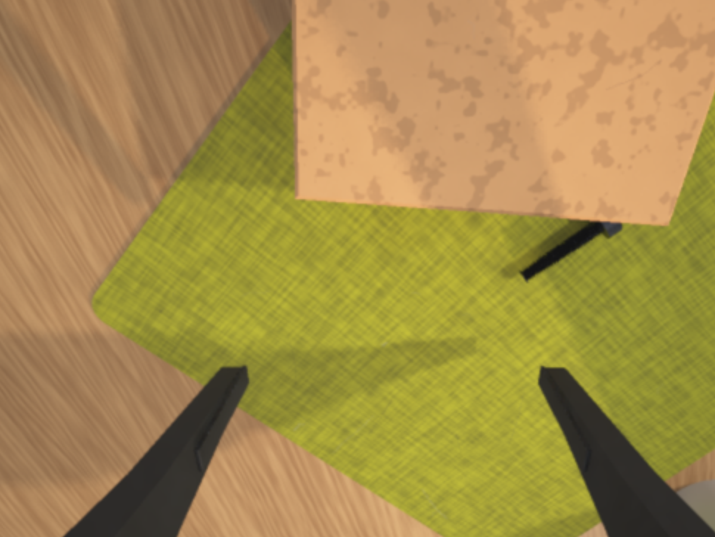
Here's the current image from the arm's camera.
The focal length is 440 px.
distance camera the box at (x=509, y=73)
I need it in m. 0.073
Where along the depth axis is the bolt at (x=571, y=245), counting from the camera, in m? 0.151
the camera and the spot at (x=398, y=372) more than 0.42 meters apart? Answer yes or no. No
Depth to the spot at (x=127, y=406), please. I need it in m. 0.197
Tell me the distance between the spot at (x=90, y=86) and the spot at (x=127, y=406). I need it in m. 0.126
